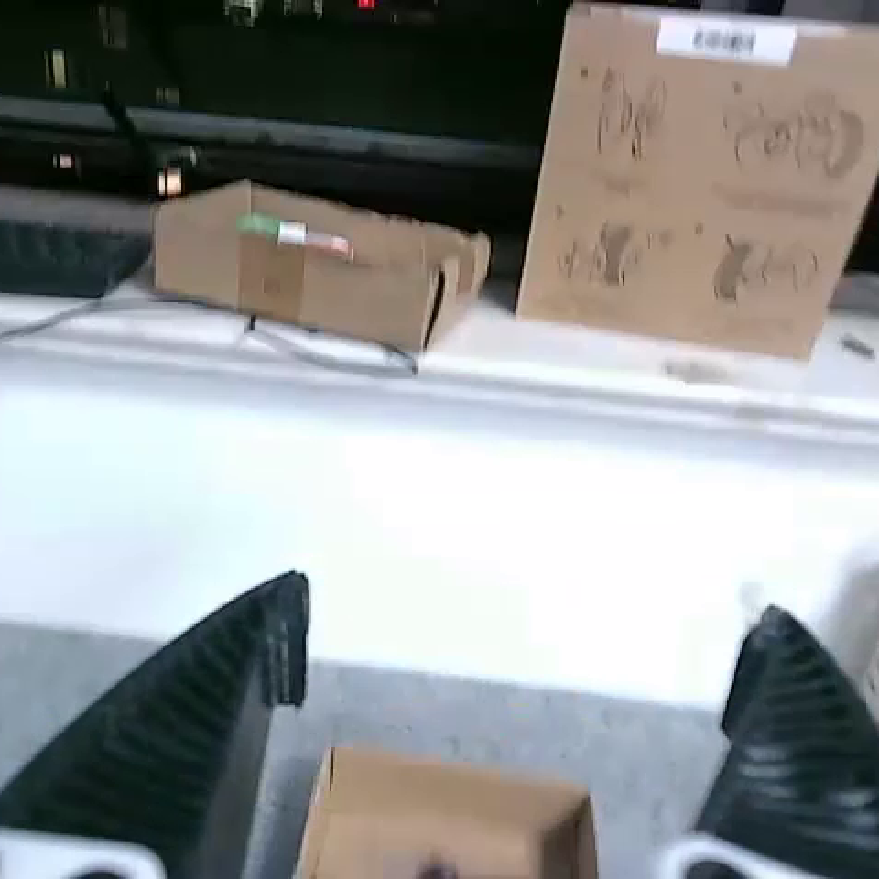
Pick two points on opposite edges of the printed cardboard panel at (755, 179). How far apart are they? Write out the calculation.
Actual size ≈ 18.7 cm
Opposite edges: (545, 147), (871, 197)
Size in the image = √((871 - 545)² + (197 - 147)²) = 330 px
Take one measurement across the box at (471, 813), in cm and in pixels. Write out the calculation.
Actual size ≈ 16.5 cm
Opposite edges: (306, 813), (594, 813)
Size in the image = 594 - 306 = 288 px
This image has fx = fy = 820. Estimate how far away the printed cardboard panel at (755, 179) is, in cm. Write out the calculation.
Depth = focal length · actual size / size in the image = 820 · 18.7 / 330 = 46.5 cm
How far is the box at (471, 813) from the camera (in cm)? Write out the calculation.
Depth = focal length · actual size / size in the image = 820 · 16.5 / 288 = 47.0 cm
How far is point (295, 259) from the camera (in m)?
0.479
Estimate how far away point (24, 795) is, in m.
0.080
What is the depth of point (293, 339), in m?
0.495
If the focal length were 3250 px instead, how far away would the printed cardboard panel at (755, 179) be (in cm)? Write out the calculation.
Depth = focal length · actual size / size in the image = 3250 · 18.7 / 330 = 184.2 cm
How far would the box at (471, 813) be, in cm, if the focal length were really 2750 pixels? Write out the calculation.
Depth = focal length · actual size / size in the image = 2750 · 16.5 / 288 = 157.6 cm
